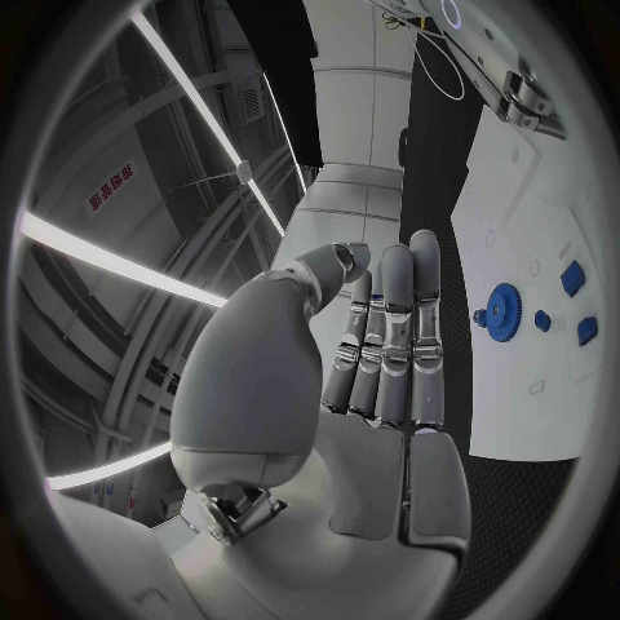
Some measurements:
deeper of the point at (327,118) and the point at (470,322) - The point at (327,118)
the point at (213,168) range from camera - 2.2 m
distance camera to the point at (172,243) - 1.7 m
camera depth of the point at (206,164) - 2.1 m
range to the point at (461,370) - 0.2 m
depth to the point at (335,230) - 1.9 m
